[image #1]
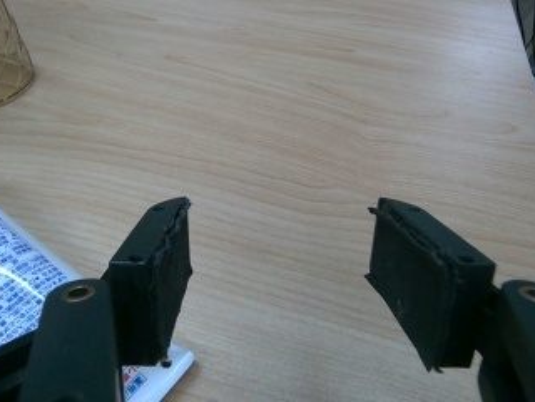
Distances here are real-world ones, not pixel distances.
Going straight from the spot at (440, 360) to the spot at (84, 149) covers 0.21 m.
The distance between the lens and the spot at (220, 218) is 0.19 m.
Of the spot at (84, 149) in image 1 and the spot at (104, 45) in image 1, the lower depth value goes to the spot at (84, 149) in image 1.
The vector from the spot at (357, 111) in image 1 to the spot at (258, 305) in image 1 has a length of 0.15 m.
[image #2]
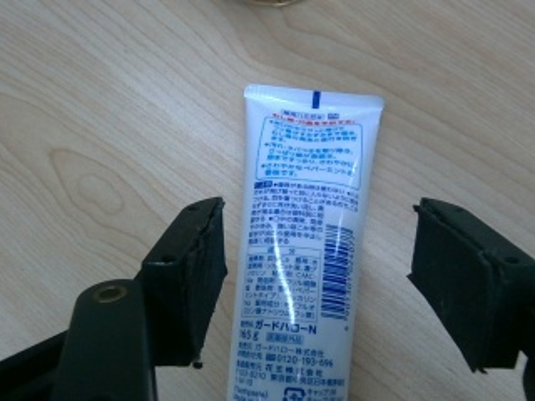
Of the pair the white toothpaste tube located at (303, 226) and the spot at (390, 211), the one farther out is the spot at (390, 211).
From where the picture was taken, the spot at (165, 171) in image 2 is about 0.16 m away.
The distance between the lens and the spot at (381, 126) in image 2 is 0.16 m.
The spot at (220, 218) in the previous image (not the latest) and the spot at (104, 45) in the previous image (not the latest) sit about 0.20 m from each other.
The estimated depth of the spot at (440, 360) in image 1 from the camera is 0.08 m.
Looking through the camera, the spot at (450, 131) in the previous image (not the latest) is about 0.24 m away.
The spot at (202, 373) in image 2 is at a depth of 0.14 m.
